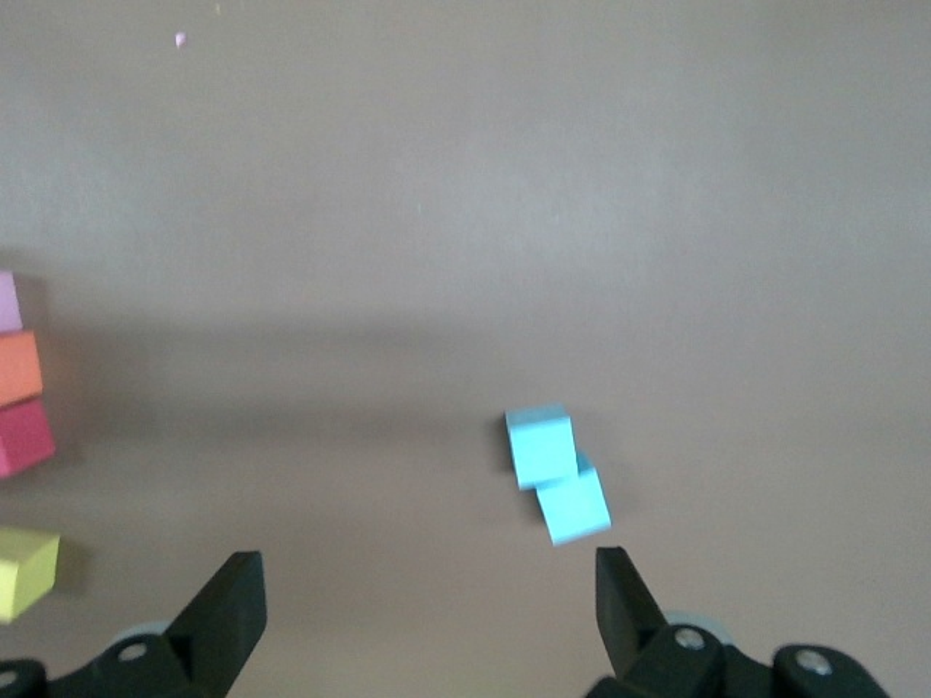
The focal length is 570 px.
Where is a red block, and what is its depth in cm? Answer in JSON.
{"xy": [26, 444], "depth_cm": 55.3}
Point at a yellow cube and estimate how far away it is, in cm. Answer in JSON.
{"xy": [26, 551], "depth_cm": 56.9}
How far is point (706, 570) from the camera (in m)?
0.62
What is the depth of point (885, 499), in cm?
61.1
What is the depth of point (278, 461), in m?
0.59
